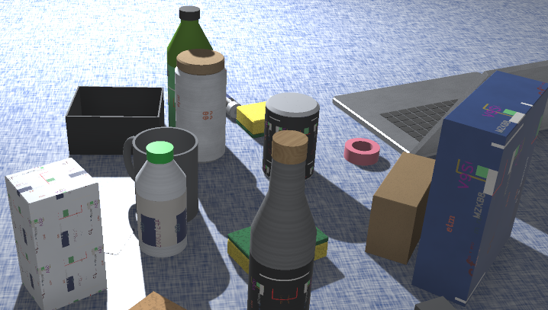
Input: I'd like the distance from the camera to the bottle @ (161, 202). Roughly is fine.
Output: About 76 centimetres
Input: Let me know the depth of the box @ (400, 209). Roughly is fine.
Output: About 78 centimetres
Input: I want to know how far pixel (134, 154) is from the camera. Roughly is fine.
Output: About 82 centimetres
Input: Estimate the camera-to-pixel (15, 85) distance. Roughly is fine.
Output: About 120 centimetres
